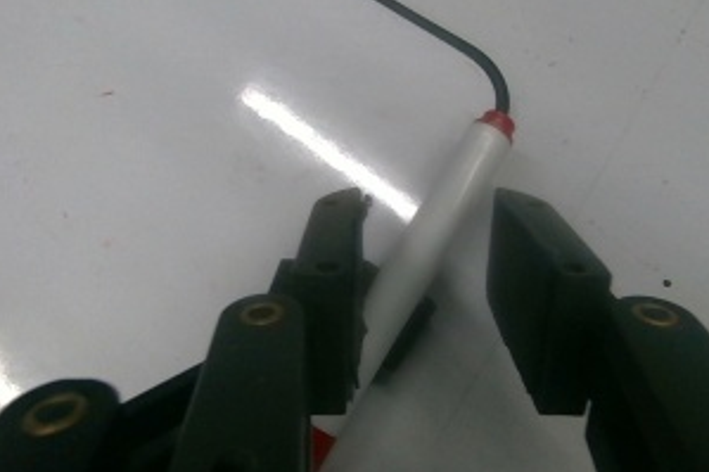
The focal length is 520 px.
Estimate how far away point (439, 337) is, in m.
0.114
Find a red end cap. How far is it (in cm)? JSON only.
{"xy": [492, 117], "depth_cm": 12.8}
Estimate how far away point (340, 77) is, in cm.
13.4
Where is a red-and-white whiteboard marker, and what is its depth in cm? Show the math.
Position in the image: (409, 271)
Edges: (378, 273), (418, 297)
Span in pixels = sqrt((418 - 378)^2 + (297 - 273)^2) = 47 px
True span: about 1.0 cm
Distance = focal length * true span / span in pixels = 520 * 1.0 / 47 = 11.1 cm
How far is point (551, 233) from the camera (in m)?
0.081
